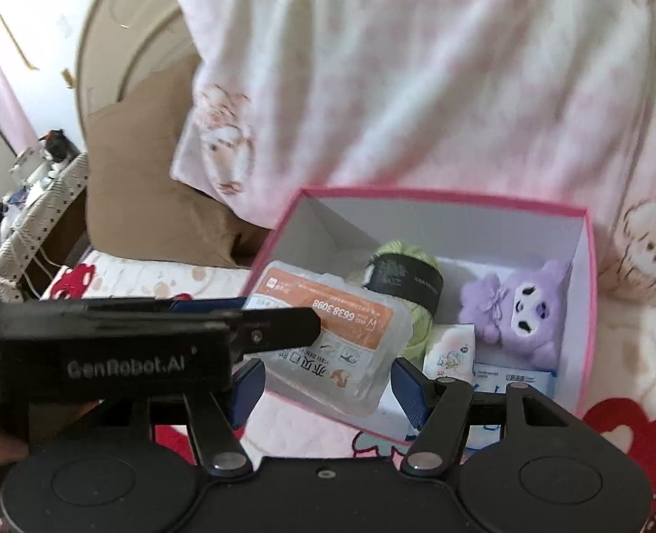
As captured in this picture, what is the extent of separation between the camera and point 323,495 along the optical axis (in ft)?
0.15

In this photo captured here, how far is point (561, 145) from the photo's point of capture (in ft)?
0.69

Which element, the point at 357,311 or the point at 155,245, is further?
the point at 155,245

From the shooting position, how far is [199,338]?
8.5 cm

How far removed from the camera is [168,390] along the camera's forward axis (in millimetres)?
80

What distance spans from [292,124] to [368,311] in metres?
0.25

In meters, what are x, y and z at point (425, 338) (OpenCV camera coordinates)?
(0.085, 0.062, 0.275)

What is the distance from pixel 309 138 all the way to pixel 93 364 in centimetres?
30.1

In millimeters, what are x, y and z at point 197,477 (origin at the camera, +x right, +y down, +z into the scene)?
(-24, 38, 48)

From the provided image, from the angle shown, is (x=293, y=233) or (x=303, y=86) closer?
(x=303, y=86)

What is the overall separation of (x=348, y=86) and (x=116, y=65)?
0.62 meters

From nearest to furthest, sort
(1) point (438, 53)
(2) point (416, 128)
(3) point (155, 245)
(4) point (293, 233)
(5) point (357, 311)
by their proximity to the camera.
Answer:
(5) point (357, 311)
(1) point (438, 53)
(2) point (416, 128)
(4) point (293, 233)
(3) point (155, 245)

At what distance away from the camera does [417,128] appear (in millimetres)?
269

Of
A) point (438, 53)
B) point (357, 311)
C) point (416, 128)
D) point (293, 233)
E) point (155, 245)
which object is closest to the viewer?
point (357, 311)

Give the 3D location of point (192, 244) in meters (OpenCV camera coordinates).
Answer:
(-0.208, -0.037, 0.481)

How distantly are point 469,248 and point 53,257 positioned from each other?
1518 mm

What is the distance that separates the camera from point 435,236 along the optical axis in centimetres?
32.8

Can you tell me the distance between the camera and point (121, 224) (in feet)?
1.92

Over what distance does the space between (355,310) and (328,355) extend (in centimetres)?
2.2

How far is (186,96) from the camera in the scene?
400mm

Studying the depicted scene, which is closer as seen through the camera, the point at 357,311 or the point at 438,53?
the point at 357,311

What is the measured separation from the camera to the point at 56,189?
1.04m

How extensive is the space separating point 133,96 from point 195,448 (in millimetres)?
692
